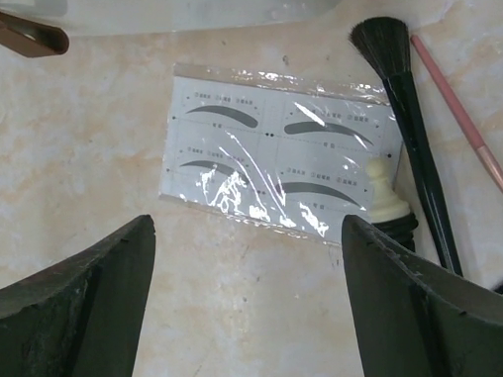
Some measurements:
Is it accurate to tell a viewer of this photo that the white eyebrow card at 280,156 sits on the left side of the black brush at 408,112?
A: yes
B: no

A

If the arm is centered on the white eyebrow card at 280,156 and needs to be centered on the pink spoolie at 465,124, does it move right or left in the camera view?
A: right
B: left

A

